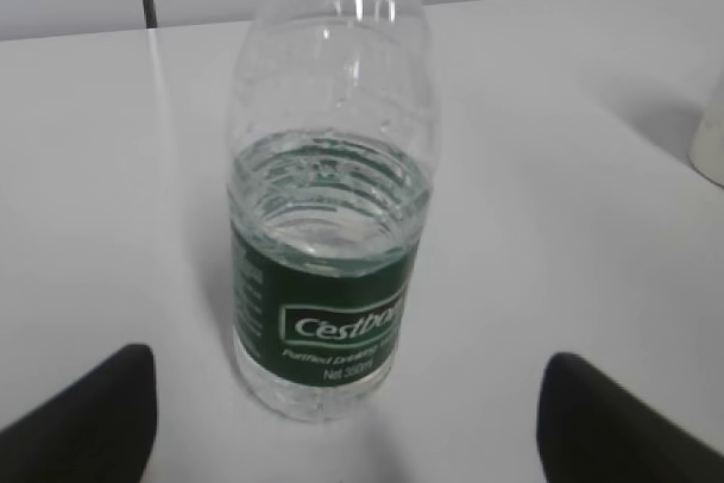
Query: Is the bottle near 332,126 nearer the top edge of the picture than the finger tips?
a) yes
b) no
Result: a
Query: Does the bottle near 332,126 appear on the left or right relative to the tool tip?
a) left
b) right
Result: a
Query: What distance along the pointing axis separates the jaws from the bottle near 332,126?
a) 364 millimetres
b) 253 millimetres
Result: b
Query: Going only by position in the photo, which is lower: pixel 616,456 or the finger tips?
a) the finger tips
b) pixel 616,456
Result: b
